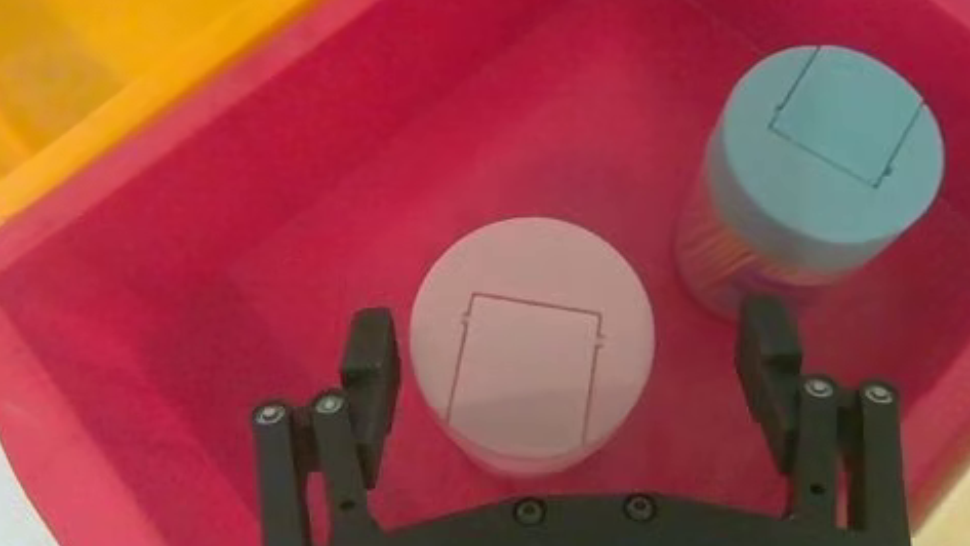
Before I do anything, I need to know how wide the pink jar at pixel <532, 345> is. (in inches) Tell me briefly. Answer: To fit around the pink jar at pixel <532, 345>, the fingers should spread 1.9 in.
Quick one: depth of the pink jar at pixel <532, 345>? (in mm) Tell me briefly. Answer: The pink jar at pixel <532, 345> appears at a camera distance of 159 mm.
